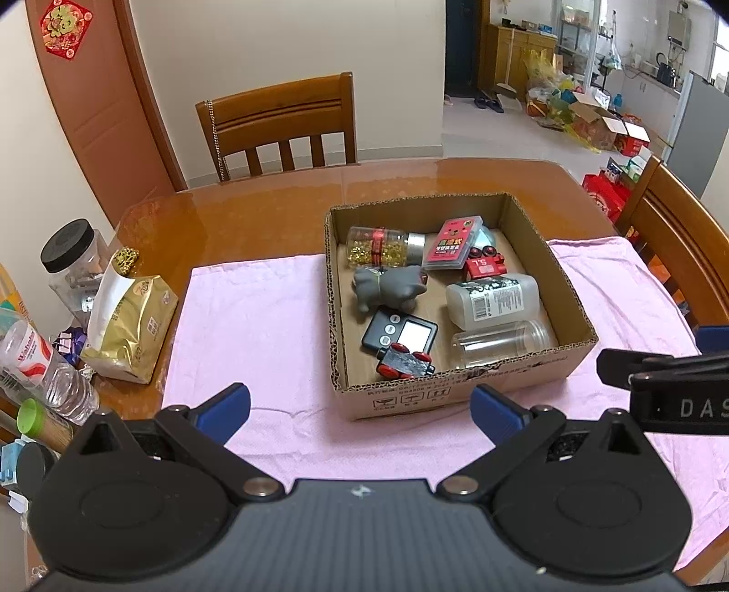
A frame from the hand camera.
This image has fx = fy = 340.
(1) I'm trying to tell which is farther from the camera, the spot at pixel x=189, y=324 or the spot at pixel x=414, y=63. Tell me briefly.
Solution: The spot at pixel x=414, y=63 is the farther one.
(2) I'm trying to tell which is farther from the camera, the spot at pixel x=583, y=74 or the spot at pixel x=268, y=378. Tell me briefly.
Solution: The spot at pixel x=583, y=74 is the farther one.
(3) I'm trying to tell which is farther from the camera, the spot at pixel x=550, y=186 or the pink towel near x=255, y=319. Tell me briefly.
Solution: The spot at pixel x=550, y=186 is the farther one.
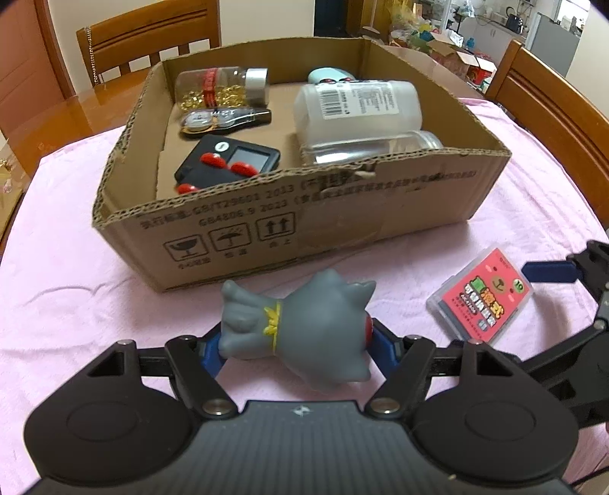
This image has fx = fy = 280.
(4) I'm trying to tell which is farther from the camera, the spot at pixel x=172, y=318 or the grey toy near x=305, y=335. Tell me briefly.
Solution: The spot at pixel x=172, y=318 is the farther one.
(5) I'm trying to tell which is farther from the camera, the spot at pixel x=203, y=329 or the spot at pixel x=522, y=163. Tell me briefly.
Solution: The spot at pixel x=522, y=163 is the farther one.
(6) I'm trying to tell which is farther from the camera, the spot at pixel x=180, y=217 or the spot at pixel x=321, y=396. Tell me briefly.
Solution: The spot at pixel x=321, y=396 is the farther one.
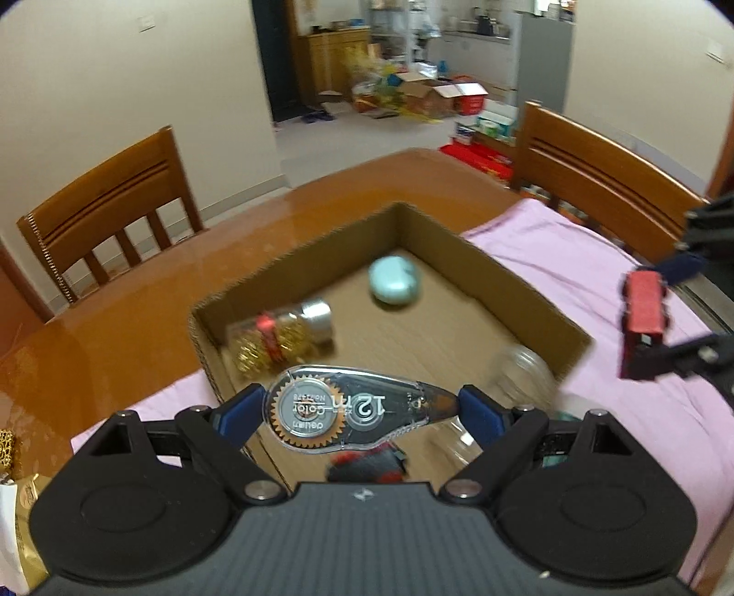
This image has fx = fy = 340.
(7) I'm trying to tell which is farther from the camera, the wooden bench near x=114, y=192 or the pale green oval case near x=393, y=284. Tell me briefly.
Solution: The wooden bench is the farther one.
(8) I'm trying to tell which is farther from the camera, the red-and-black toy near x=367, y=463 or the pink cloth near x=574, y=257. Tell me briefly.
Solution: The pink cloth is the farther one.
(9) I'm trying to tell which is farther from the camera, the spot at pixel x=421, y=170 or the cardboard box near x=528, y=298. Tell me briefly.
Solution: The spot at pixel x=421, y=170 is the farther one.
